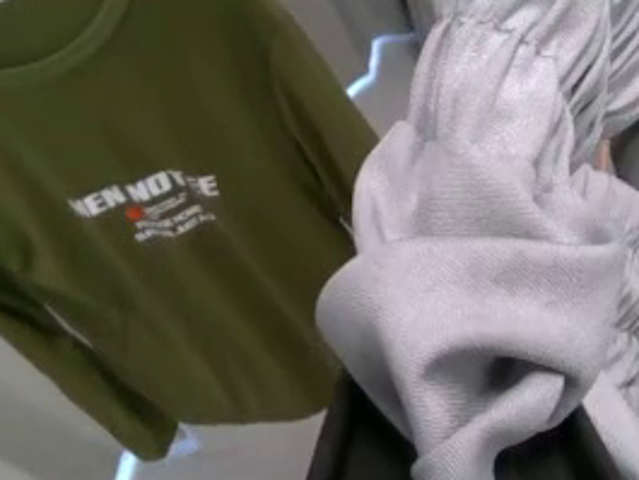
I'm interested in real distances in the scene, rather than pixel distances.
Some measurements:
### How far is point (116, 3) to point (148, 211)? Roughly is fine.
0.18 metres

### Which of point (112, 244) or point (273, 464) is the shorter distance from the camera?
point (112, 244)

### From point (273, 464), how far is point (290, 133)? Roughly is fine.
0.94 metres

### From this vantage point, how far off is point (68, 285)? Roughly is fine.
0.73 metres

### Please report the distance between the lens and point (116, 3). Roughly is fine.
0.52 metres

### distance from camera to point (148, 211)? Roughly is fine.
0.65 metres

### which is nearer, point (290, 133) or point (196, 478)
point (290, 133)

